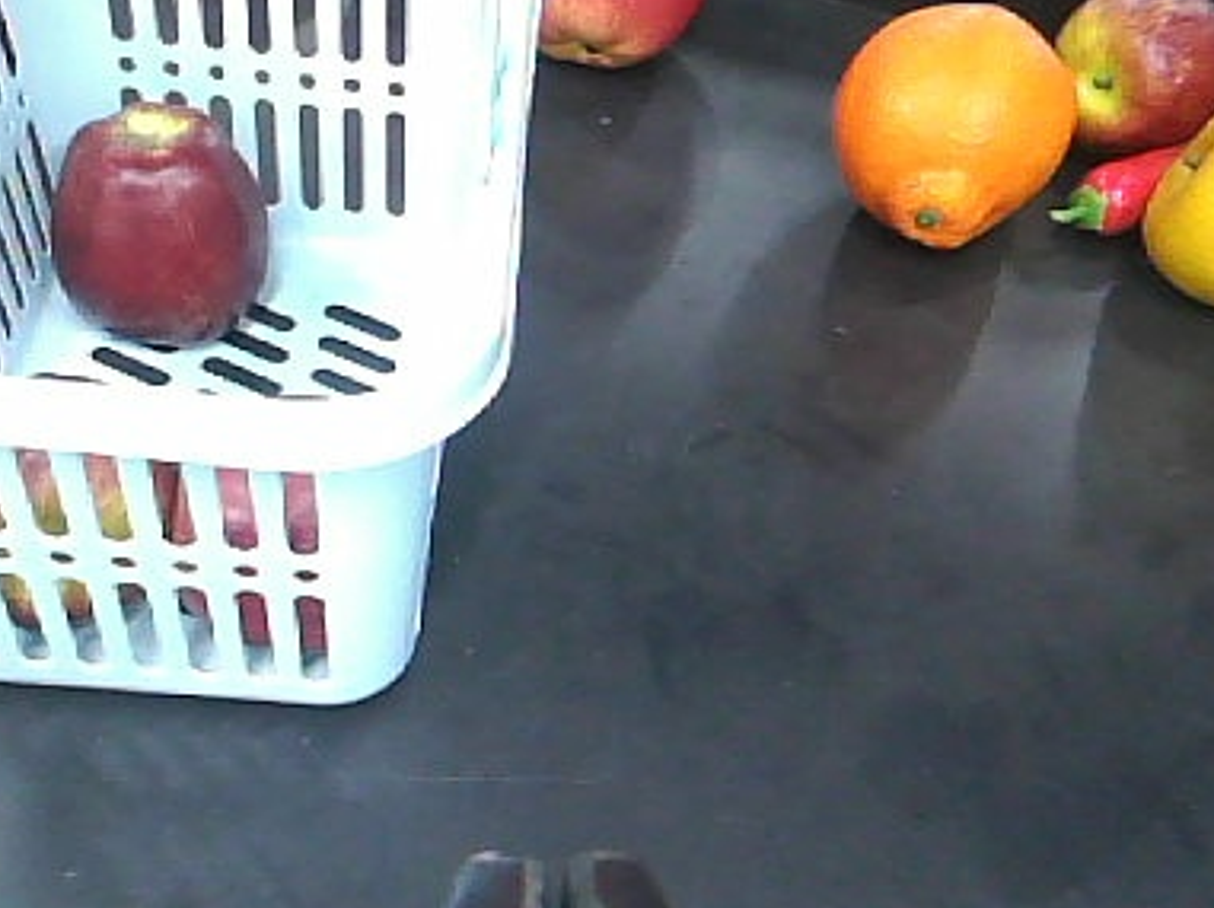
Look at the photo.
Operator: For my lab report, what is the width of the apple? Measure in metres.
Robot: 0.072 m
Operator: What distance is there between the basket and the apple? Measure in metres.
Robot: 0.141 m
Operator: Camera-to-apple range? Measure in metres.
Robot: 0.530 m
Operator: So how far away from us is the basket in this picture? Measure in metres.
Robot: 0.439 m
